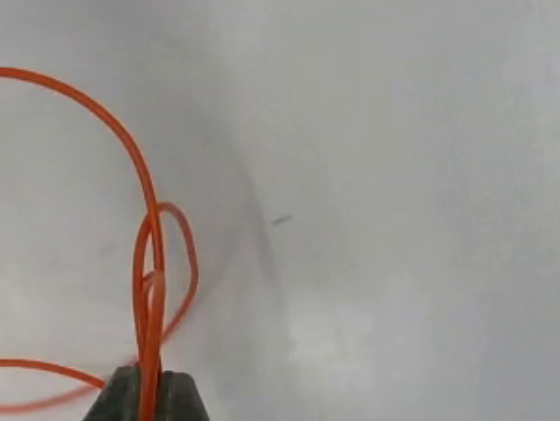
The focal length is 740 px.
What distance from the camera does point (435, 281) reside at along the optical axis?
181 mm

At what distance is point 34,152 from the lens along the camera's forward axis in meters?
0.182

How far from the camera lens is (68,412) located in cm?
20.3

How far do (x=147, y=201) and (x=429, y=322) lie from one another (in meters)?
0.075

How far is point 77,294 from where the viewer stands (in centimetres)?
19.2

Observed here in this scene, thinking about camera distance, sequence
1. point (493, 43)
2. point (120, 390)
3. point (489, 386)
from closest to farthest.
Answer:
point (120, 390), point (493, 43), point (489, 386)

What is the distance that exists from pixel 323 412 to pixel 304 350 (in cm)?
1.9

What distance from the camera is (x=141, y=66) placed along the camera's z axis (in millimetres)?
174

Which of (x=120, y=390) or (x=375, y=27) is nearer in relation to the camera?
(x=120, y=390)

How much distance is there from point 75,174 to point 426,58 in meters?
0.087

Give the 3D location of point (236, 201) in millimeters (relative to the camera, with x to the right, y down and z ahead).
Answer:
(-11, -2, 180)

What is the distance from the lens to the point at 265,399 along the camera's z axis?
194 millimetres

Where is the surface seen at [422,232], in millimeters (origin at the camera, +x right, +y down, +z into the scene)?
(33, 6, 178)

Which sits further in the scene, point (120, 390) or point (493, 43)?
point (493, 43)

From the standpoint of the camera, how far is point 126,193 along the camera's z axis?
183mm

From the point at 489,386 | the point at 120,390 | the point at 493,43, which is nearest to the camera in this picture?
the point at 120,390

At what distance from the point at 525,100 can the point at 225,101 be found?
0.065m

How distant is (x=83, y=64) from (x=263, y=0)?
0.146ft

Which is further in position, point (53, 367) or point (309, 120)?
point (53, 367)

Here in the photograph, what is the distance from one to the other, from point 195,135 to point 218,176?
0.44 inches

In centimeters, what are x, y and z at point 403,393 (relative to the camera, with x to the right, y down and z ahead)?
(3.2, 4.7, 19.0)

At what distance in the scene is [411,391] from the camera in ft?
0.621

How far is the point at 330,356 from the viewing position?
0.189 m
